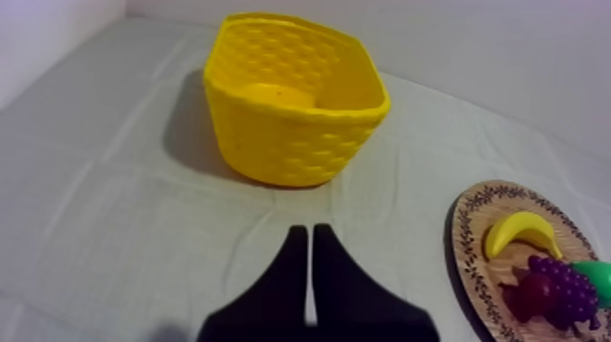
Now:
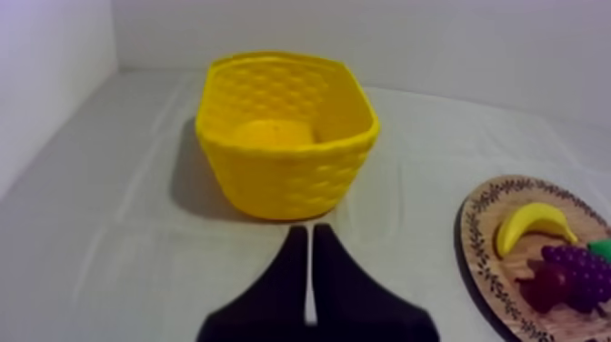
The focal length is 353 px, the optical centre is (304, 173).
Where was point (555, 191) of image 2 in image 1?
[545, 205]
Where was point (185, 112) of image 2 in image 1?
[189, 64]
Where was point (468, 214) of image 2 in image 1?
[461, 210]
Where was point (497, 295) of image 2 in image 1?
[481, 295]
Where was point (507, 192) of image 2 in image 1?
[500, 196]
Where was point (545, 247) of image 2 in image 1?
[532, 257]
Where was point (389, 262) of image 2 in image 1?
[378, 245]
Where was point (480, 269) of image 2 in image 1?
[467, 267]
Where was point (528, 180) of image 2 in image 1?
[522, 189]
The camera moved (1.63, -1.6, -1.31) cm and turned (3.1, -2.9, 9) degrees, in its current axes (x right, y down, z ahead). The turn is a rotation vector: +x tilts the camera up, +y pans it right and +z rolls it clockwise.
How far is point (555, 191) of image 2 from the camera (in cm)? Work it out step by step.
Same point in image 1: (545, 205)
Lens distortion: too large to triangulate
Depth ≈ 47.5 cm
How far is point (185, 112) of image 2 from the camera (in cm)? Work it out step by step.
Same point in image 1: (189, 64)
Lens distortion: too large to triangulate
Depth ≈ 56.5 cm
